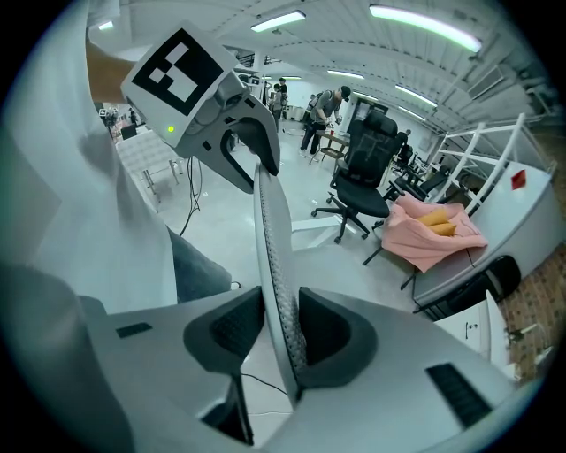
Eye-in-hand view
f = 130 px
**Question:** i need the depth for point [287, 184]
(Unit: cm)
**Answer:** 180cm

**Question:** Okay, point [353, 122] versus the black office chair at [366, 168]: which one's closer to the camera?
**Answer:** point [353, 122]

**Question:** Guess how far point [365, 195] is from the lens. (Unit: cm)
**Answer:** 110cm

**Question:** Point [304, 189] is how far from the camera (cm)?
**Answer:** 178cm

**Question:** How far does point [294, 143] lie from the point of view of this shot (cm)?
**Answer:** 323cm

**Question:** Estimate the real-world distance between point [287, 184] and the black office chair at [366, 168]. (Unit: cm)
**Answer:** 100cm

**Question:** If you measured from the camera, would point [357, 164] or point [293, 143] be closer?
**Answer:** point [357, 164]

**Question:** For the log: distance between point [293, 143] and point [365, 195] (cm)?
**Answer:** 284cm

